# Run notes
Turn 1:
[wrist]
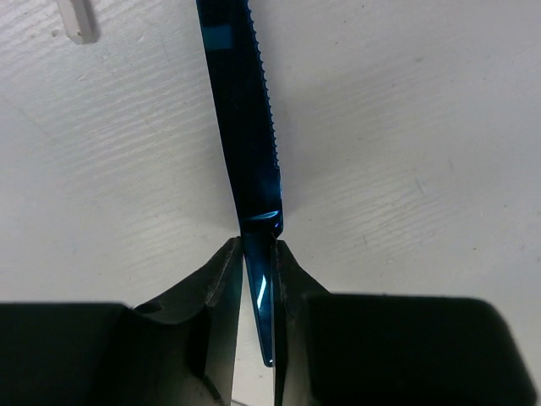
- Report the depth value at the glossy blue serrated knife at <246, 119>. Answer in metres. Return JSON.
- {"estimate_m": 0.119}
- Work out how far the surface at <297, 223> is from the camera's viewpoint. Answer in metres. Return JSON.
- {"estimate_m": 0.153}
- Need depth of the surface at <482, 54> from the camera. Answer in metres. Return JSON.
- {"estimate_m": 0.119}
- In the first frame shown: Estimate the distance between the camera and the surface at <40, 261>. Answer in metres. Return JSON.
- {"estimate_m": 0.153}
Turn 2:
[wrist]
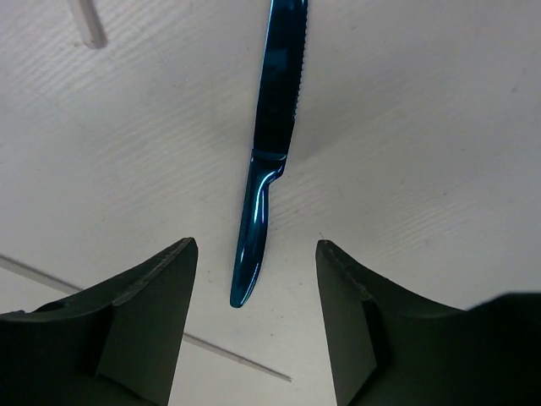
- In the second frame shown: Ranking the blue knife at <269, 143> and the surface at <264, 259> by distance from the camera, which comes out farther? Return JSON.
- {"estimate": "surface at <264, 259>"}
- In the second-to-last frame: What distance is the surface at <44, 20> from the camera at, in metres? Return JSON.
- {"estimate_m": 0.102}
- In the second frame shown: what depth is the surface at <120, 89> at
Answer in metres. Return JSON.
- {"estimate_m": 0.164}
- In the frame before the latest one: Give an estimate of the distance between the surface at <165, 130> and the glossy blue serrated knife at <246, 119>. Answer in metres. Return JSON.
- {"estimate_m": 0.031}
